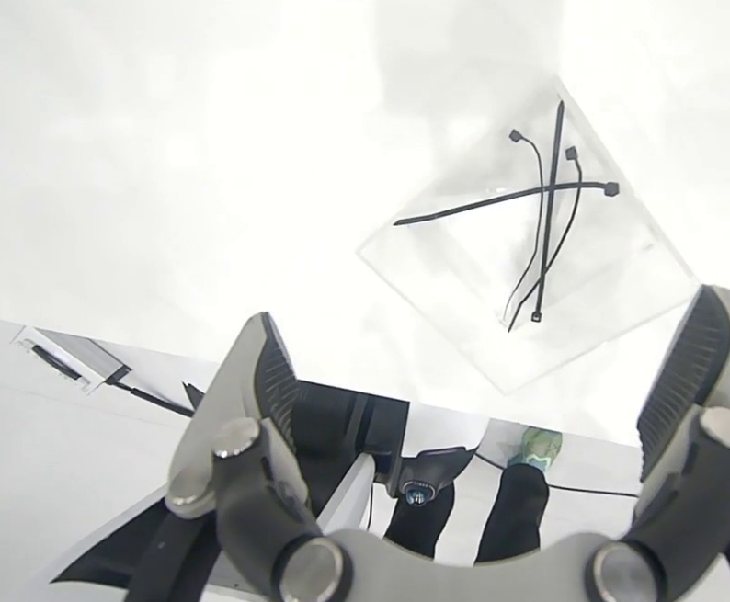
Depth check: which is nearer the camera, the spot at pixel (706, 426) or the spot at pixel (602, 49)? spot at pixel (706, 426)
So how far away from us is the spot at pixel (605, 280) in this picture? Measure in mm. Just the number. 170
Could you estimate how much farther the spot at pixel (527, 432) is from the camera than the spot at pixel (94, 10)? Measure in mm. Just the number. 965
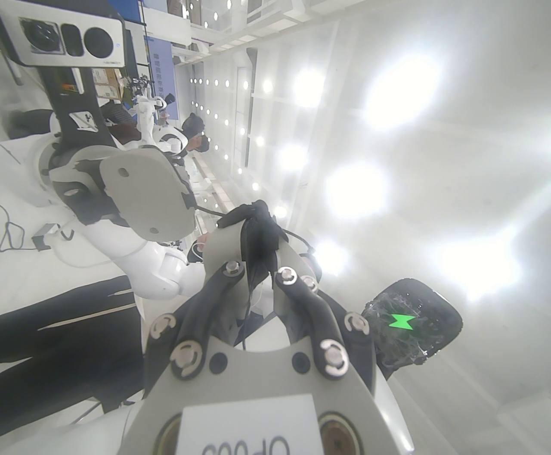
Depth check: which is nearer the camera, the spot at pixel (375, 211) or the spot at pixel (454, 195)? spot at pixel (454, 195)
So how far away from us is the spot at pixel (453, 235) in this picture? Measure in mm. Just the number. 2992
